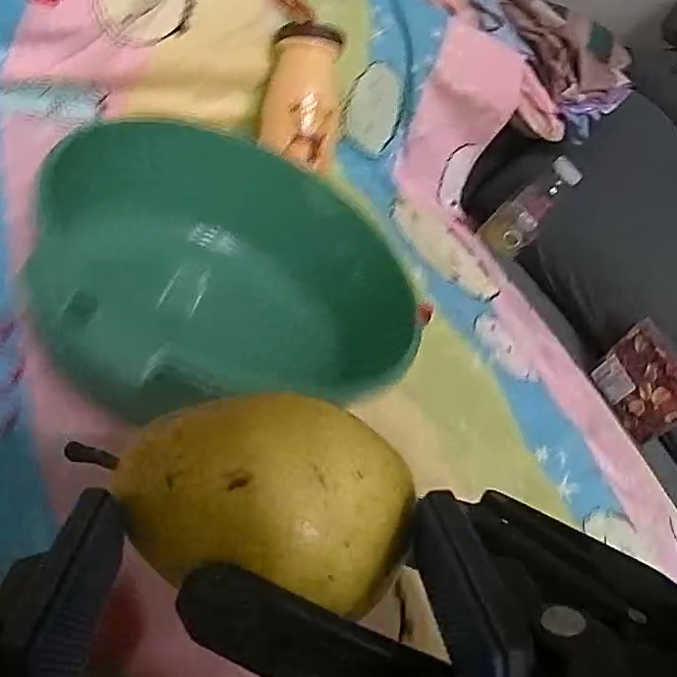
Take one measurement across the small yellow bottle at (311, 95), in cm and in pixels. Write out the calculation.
Physical size ≈ 6.5 cm
Edge pixels: (266, 89), (338, 99)
Apparent size = √((338 - 266)² + (99 - 89)²) = 73 px
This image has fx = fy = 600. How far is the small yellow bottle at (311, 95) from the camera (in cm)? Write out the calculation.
Depth = focal length · physical size / apparent size = 600 · 6.5 / 73 = 53.4 cm
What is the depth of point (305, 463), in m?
0.113
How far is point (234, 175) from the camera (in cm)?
36.8
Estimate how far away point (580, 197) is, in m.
0.730
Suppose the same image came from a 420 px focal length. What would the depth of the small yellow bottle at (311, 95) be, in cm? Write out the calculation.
Depth = focal length · physical size / apparent size = 420 · 6.5 / 73 = 37.4 cm
